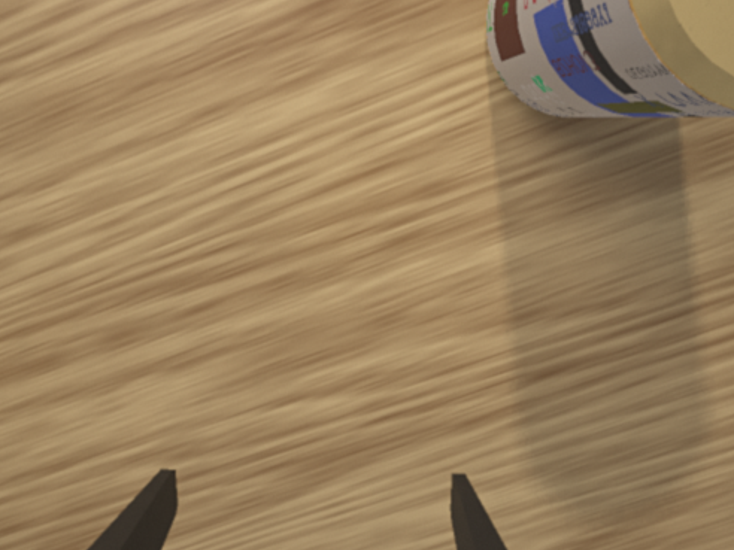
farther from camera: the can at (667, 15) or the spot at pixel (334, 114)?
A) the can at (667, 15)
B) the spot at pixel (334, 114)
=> B) the spot at pixel (334, 114)
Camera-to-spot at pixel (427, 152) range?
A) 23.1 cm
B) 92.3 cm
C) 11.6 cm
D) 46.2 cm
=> A) 23.1 cm
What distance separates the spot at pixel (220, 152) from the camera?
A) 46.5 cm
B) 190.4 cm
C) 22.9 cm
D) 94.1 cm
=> C) 22.9 cm
